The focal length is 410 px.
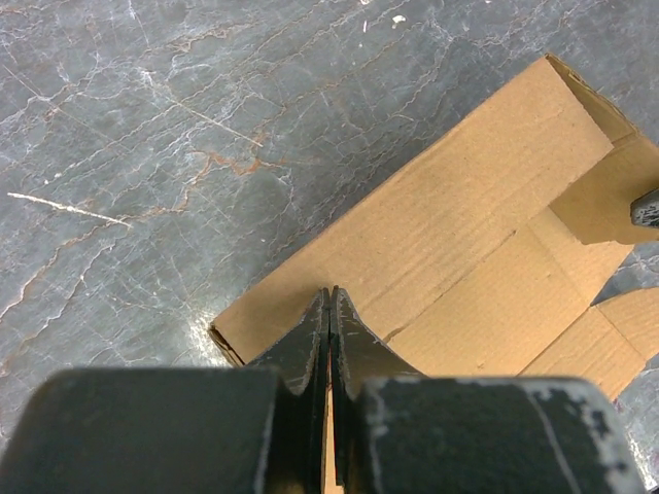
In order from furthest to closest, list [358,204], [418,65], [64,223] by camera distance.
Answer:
[418,65]
[64,223]
[358,204]

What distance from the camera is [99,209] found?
23.0 centimetres

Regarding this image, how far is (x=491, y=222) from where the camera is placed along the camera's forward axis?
0.16 m

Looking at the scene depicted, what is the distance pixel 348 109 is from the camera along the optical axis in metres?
0.25

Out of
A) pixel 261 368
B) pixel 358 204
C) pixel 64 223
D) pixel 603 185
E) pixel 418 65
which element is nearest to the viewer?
pixel 261 368

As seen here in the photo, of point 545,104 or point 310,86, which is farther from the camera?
point 310,86

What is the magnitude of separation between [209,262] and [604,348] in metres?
0.26

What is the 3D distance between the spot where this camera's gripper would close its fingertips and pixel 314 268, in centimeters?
1.3

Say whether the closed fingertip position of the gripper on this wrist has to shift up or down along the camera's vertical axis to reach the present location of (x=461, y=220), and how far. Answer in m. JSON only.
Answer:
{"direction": "up", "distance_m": 0.030}

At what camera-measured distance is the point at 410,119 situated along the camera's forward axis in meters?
0.26

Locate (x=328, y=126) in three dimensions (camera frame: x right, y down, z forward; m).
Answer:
(-0.004, -0.075, 0.250)

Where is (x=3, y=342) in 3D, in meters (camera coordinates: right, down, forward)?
(-0.183, 0.052, 0.220)

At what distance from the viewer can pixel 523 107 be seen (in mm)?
167

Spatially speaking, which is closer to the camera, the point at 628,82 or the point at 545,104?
the point at 545,104

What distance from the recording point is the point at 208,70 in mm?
242

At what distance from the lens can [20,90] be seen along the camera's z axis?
0.748 feet

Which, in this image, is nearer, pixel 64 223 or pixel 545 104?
pixel 545 104

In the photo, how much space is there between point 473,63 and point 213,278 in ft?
0.71

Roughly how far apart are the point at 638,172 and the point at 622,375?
151 millimetres

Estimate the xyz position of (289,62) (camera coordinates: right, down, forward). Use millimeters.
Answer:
(-29, -115, 249)

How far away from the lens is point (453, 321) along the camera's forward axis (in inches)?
9.83

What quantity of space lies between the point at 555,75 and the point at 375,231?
0.10 meters

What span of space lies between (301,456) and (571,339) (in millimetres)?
259

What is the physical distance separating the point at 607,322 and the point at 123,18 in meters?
0.36

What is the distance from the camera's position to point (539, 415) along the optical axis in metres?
0.03

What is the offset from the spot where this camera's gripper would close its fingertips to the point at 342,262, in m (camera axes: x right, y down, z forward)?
(0.005, -0.014, 0.004)

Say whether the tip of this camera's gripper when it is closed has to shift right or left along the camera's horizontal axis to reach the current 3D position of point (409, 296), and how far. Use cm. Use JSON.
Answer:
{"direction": "right", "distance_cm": 3.1}
